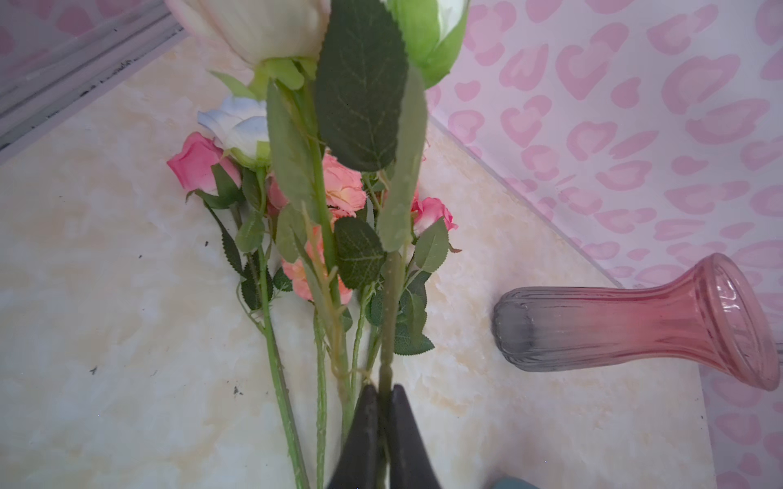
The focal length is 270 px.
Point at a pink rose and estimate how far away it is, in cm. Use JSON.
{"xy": [191, 164], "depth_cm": 23.2}
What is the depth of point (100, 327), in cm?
20.6
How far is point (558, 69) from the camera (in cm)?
36.3
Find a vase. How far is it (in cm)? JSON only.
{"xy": [700, 320], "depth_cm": 20.8}
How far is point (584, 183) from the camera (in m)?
0.47
